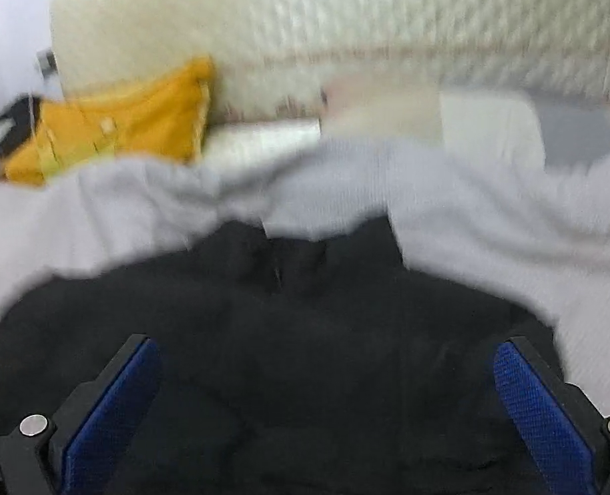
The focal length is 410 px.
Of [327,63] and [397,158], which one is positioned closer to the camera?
[397,158]

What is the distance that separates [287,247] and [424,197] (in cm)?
18.1

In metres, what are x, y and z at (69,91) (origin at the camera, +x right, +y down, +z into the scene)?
(-0.698, -0.441, 0.999)

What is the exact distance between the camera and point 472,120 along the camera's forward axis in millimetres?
570

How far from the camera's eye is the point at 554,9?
625 mm

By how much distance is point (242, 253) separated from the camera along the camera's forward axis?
1.218 feet

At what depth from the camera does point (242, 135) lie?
88.7 centimetres

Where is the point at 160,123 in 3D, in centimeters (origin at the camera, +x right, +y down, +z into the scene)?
(-30.2, -25.3, 78.8)

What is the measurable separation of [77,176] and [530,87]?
0.887 m

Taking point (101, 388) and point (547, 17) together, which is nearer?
point (101, 388)

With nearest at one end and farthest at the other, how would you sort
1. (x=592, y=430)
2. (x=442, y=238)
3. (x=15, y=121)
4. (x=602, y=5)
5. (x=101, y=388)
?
(x=592, y=430) < (x=101, y=388) < (x=442, y=238) < (x=602, y=5) < (x=15, y=121)

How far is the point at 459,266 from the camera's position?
1.317 ft

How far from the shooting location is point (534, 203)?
0.412 meters

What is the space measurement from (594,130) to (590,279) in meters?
0.324

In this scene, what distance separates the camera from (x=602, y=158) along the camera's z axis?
0.467 meters

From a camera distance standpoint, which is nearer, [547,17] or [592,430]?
[592,430]

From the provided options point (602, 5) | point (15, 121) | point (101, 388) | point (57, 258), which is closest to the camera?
point (101, 388)

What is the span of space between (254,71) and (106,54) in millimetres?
434

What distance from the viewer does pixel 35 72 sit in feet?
3.594

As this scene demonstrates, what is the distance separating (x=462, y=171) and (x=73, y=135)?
2.789 feet

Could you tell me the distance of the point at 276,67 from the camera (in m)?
0.854

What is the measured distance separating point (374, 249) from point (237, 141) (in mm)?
592

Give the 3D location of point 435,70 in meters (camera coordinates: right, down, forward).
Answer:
(0.271, -0.370, 0.776)
